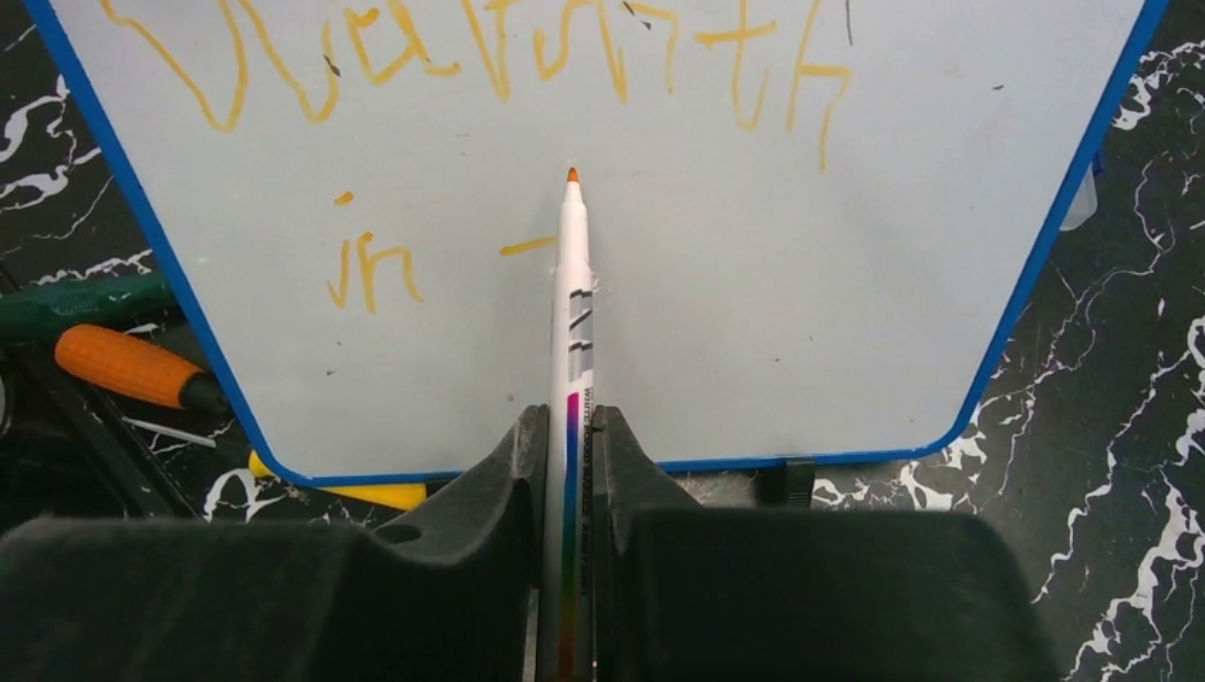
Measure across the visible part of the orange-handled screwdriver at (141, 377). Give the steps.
Physical span ≈ 2.6 cm
Edges: (135, 398), (153, 344)
Span in the image = √((153 − 135)² + (398 − 344)²) = 57 px
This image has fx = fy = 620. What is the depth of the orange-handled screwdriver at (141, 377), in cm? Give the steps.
Depth = focal length × physical span ÷ span in the image = 620 × 2.6 ÷ 57 = 28.3 cm
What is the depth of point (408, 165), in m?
0.184
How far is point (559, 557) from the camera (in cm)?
10.7
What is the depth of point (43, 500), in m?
0.281
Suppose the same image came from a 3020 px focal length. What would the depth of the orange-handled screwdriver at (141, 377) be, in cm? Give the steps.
Depth = focal length × physical span ÷ span in the image = 3020 × 2.6 ÷ 57 = 137.8 cm
